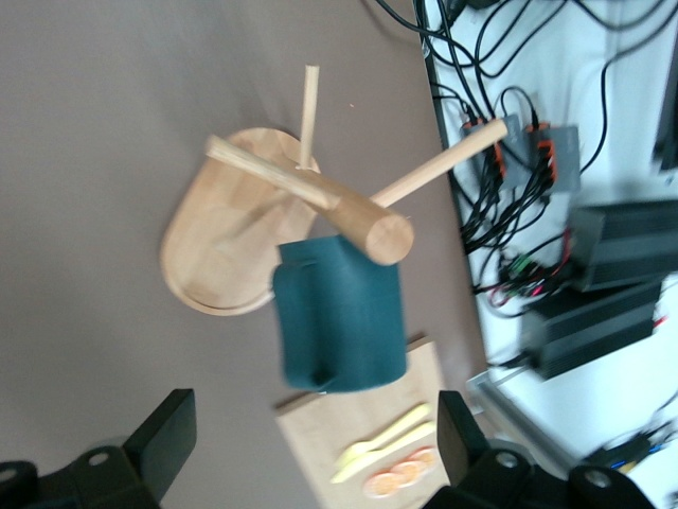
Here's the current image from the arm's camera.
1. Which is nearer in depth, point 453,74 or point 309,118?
Point 309,118
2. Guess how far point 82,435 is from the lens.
0.477m
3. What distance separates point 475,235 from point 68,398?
0.540m
